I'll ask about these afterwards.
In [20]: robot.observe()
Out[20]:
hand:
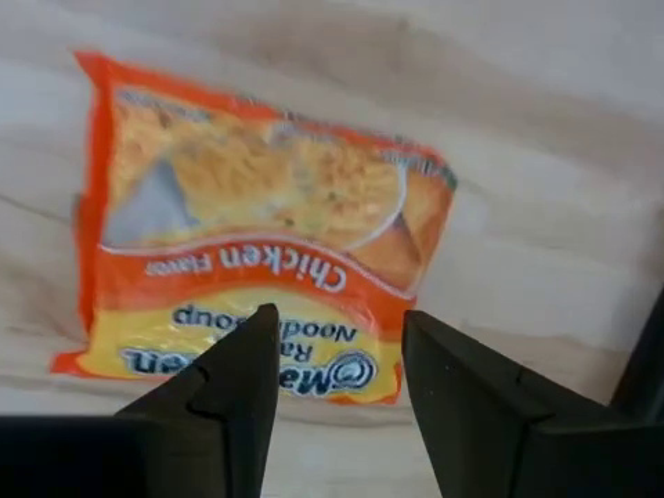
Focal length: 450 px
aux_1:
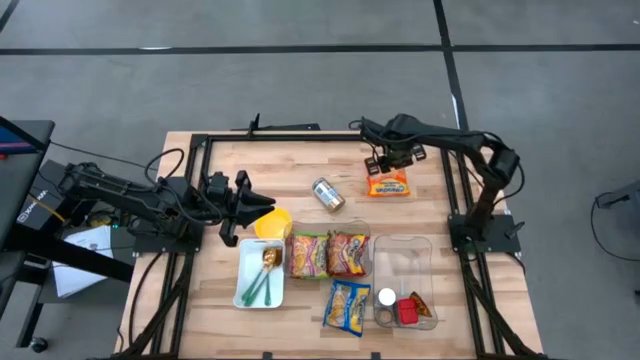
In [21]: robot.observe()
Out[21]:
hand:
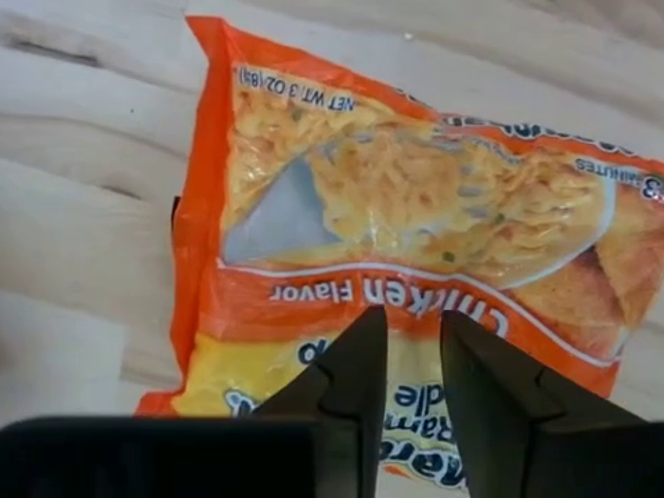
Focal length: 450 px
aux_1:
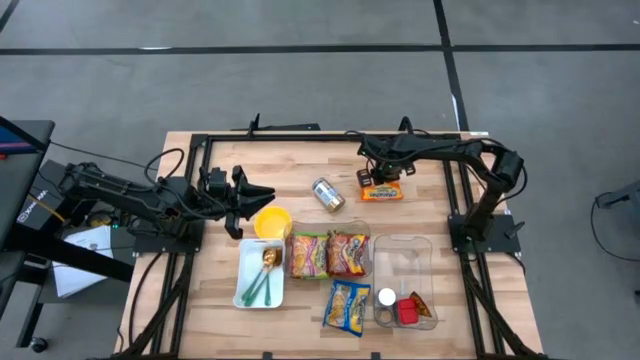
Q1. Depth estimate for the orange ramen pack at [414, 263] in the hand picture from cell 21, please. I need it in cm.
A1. 10.7 centimetres

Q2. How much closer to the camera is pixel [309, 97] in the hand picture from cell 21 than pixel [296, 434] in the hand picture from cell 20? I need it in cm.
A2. 10.7 centimetres

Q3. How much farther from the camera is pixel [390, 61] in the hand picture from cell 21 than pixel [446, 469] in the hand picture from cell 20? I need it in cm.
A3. 4.6 centimetres

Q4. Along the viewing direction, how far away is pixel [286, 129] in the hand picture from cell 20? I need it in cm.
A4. 15.6 centimetres

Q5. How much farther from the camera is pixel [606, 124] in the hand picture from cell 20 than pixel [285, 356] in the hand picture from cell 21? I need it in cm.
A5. 10.2 centimetres

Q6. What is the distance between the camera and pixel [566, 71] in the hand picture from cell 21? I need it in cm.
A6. 12.4 centimetres

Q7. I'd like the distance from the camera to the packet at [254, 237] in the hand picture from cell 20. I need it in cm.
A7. 15.7 centimetres

